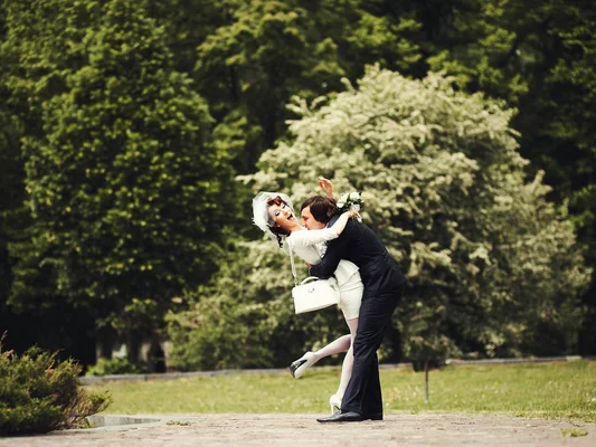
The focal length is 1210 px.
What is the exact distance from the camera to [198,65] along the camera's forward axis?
3985 cm

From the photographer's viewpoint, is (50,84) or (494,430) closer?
(494,430)

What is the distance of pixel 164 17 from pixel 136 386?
16528 mm

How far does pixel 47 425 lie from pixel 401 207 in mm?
21491

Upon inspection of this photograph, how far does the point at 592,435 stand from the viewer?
29.5ft

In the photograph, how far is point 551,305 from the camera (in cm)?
3645

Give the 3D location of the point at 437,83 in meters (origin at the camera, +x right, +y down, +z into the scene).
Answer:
(3.89, -3.91, 33.74)

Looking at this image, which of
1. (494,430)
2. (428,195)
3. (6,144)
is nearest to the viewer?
(494,430)

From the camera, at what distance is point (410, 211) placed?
101 ft

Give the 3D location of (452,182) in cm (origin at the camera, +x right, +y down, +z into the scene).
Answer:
(414, -109, 3246)

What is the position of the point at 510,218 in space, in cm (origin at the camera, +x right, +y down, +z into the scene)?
(606, -14, 3455)

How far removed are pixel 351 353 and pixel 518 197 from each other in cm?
2399

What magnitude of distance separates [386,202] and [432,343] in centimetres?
412

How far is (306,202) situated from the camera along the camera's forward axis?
11117mm

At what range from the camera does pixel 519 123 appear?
41358 millimetres

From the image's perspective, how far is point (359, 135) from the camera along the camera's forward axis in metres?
32.3

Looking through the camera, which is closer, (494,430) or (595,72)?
(494,430)

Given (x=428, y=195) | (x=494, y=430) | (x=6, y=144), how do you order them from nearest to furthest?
(x=494, y=430) < (x=428, y=195) < (x=6, y=144)

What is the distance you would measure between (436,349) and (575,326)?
8083 mm

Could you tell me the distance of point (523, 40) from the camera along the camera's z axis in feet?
139

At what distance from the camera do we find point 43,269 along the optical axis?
36.5m

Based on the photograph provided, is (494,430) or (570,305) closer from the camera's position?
(494,430)

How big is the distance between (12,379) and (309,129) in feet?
76.2
